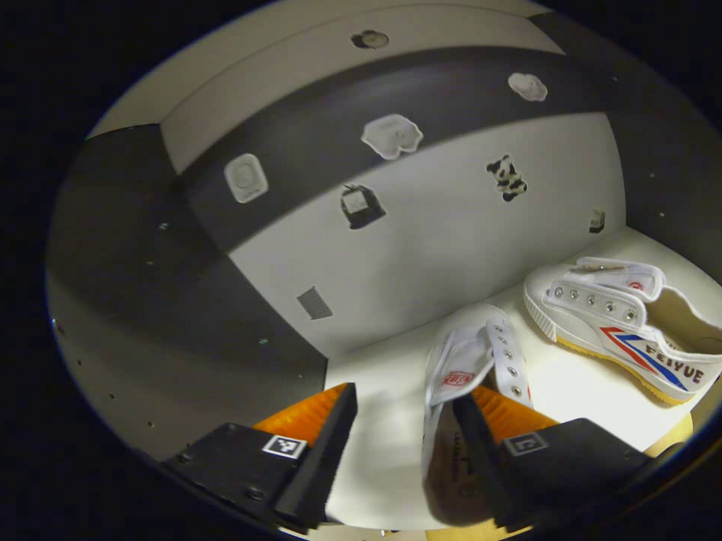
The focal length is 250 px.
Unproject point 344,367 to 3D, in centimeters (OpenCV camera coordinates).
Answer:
(-2.5, 13.7, 27.8)

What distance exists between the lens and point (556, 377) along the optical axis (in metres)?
0.130

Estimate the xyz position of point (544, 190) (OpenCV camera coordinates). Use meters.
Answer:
(0.166, -0.087, 0.164)

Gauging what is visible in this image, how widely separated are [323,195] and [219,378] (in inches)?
7.32

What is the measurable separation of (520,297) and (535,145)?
183 millimetres

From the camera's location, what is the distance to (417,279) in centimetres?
22.8

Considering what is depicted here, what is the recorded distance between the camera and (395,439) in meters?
0.164

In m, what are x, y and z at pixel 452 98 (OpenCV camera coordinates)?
(0.064, -0.158, 0.133)

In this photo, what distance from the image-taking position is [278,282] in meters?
0.237

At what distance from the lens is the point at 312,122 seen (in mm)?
156

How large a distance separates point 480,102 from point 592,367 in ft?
0.890

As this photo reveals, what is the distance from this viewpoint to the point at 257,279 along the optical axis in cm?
23.7

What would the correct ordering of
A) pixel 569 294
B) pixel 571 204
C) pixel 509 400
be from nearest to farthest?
pixel 509 400
pixel 569 294
pixel 571 204

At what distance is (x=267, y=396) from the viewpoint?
0.578 feet

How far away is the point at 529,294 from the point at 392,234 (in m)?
0.154

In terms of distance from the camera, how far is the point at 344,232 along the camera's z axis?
20.7 centimetres

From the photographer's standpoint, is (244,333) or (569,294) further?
(244,333)

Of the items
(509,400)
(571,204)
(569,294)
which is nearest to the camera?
(509,400)

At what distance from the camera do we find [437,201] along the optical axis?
7.27 inches

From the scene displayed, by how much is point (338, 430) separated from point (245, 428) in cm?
4.7

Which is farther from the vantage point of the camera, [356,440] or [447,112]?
[356,440]

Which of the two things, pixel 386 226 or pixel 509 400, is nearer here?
pixel 509 400

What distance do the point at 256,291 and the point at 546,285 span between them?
11.49 inches
